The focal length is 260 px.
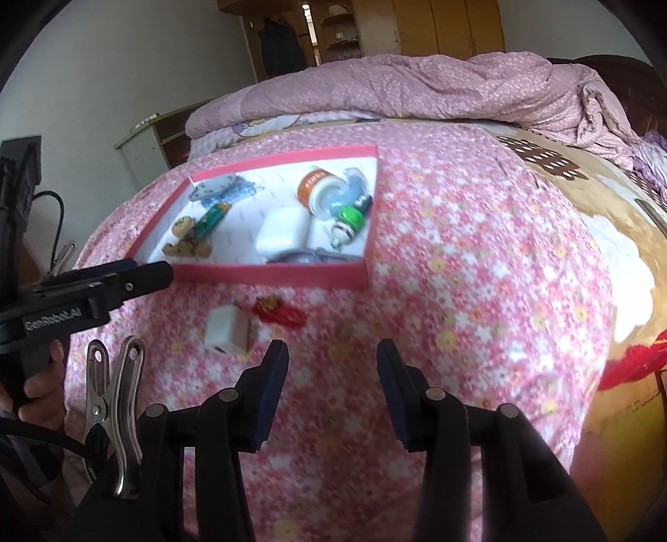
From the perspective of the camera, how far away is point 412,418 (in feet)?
0.222

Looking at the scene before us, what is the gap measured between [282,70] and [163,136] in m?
2.214

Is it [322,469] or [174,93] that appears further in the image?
[174,93]

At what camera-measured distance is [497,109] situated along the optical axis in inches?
18.02

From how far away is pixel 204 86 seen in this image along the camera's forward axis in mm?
1694

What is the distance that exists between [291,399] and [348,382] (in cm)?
3.7

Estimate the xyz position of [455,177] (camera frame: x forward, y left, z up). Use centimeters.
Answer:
(23.7, -13.1, 11.0)

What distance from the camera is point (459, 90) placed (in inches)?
19.08

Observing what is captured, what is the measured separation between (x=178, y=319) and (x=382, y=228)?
0.200 m

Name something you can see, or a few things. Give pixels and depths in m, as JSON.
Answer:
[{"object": "white case", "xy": [280, 234], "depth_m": 0.204}, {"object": "white cube", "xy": [227, 329], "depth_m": 0.161}, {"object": "red trinket", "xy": [278, 313], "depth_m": 0.178}, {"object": "pink-rimmed white tray", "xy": [267, 273], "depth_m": 0.183}, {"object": "orange-labelled jar", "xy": [317, 190], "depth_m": 0.204}]

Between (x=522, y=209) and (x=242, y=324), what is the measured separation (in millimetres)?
274

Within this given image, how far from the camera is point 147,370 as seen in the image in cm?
17.2

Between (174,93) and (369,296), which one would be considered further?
(174,93)

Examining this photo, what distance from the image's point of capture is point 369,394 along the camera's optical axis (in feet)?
0.457

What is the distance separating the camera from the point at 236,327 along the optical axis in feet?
0.546

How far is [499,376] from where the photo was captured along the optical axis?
0.121 metres

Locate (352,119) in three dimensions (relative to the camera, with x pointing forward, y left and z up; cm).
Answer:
(68.6, -5.9, 50.4)

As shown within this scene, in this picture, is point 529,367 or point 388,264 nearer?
point 529,367
